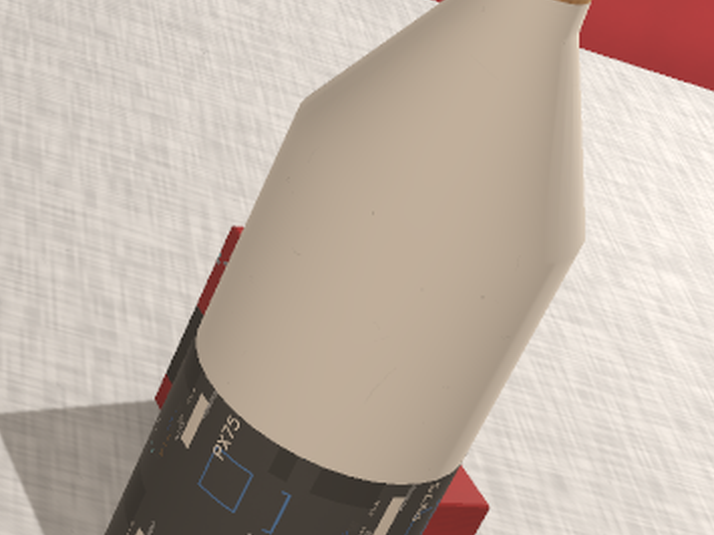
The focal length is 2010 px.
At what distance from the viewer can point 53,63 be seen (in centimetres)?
107.6

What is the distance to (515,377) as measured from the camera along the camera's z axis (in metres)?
0.993

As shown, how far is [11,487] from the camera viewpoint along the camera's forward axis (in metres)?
0.753

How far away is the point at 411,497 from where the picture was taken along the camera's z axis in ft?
1.896

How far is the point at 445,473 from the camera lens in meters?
0.584

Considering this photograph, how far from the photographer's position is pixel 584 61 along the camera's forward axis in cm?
142.3

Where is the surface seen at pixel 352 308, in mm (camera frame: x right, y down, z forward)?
(-1, 11, 540)

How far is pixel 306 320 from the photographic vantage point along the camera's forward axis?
21.54 inches

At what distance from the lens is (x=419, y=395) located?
55.3 centimetres

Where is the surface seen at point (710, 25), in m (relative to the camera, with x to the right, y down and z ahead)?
(0.249, -0.171, 1.450)

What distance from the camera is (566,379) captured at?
1.013 m
